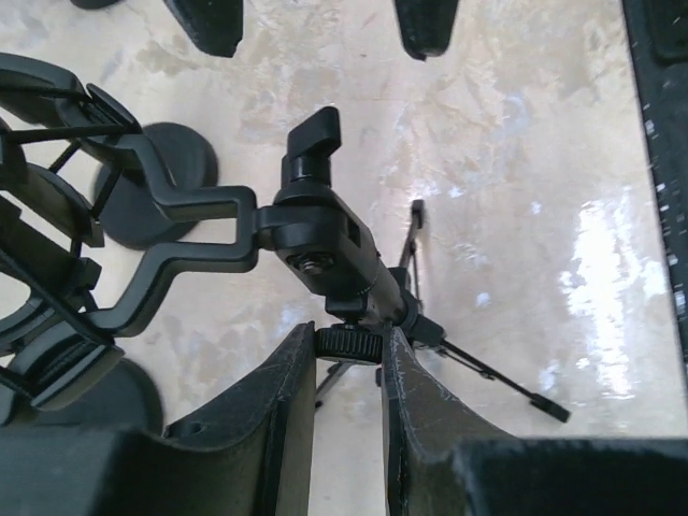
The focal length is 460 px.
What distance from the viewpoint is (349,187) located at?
0.340m

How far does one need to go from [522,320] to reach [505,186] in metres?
0.092

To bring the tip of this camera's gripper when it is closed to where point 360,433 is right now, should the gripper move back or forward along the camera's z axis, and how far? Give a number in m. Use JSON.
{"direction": "forward", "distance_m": 0.137}

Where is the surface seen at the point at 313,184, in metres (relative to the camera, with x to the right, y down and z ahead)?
(-0.007, -0.016, 0.104)

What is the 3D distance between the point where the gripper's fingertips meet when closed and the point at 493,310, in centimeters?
16.5

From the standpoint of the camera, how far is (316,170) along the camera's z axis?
10.8 centimetres

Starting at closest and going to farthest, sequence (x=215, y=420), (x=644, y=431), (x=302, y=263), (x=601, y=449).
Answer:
1. (x=601, y=449)
2. (x=215, y=420)
3. (x=302, y=263)
4. (x=644, y=431)

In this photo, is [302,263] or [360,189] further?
[360,189]

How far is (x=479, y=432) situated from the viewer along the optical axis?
0.070 m

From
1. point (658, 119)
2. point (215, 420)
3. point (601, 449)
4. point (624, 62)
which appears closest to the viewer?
point (601, 449)

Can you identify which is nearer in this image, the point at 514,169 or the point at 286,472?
the point at 286,472

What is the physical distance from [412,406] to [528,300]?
22.2 centimetres

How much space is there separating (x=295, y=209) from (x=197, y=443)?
5.3 cm

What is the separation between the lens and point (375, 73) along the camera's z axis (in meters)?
0.364

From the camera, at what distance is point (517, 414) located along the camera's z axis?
262mm

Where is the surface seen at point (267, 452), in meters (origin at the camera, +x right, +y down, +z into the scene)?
(-0.012, 0.032, 0.076)

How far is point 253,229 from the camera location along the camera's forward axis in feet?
0.340

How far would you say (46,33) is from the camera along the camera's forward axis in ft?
1.637

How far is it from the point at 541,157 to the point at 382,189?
0.364 feet

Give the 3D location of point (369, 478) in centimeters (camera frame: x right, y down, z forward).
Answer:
(1.5, 13.3, 27.5)

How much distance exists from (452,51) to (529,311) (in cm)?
20.8

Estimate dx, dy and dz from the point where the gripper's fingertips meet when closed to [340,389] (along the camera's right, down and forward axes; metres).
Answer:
(-0.004, 0.059, 0.149)

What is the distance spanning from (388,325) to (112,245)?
1.039ft

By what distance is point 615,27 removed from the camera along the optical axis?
0.318 meters

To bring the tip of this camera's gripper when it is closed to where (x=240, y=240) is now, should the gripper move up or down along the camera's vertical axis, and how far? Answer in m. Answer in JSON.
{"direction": "up", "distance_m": 0.029}

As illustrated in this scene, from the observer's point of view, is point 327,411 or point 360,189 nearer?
point 327,411

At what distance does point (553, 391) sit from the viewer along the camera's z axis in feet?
0.854
